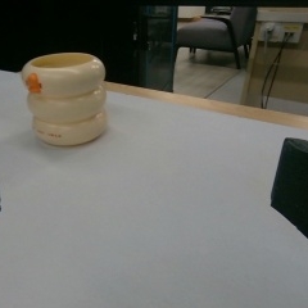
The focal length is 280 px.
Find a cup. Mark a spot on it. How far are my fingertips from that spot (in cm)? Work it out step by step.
Where the fingertips would meet: at (137, 169), depth ≈ 11.2 cm
Cup: at (67, 99), depth ≈ 32.7 cm
Forward = object depth − fingertip depth = 32.7 − 11.2 = 21.5 cm
Right of the fingertips ≈ -6.5 cm
Down from the fingertips ≈ -7.0 cm
Total distance = √(forward² + right² + down²) = √(21.5² + (-6.5)² + (-7.0)²) = 23.5 cm
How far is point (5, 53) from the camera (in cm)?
141.6
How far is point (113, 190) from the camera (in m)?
0.281
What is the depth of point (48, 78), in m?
0.310
